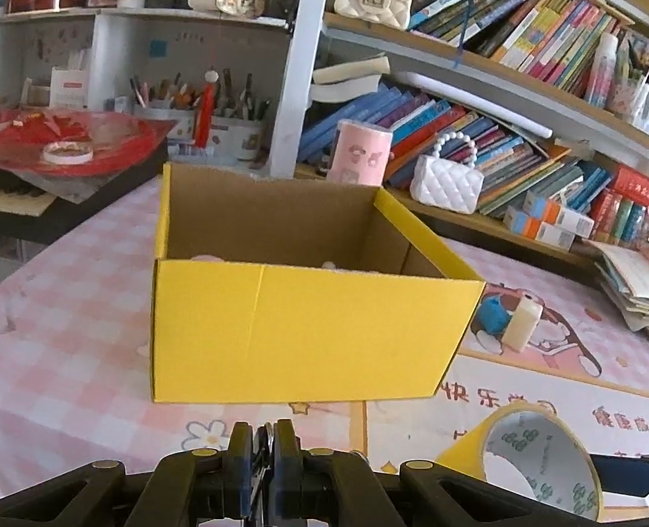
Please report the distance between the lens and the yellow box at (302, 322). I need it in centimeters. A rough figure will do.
30 cm
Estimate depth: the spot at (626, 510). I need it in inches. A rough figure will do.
12 in
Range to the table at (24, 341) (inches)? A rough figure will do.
12 in
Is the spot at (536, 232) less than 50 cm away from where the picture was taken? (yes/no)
No
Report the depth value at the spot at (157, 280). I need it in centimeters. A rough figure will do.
25 cm
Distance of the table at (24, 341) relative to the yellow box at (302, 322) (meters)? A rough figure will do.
0.24 m
